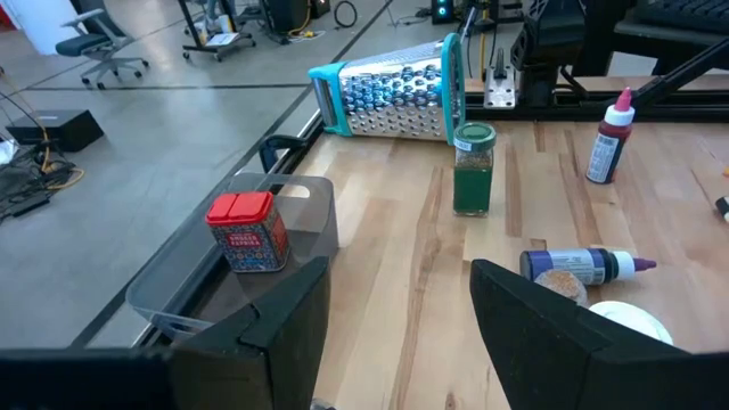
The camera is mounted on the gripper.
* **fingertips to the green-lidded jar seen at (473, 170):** 32.2 cm
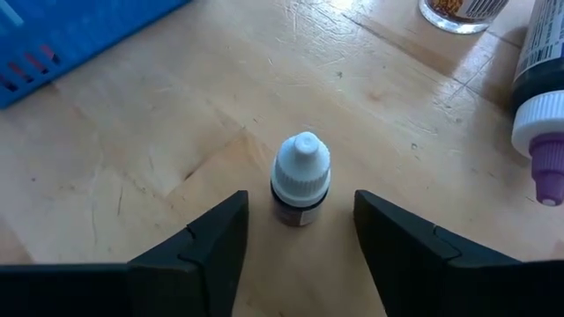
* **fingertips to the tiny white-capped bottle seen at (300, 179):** 3.3 cm
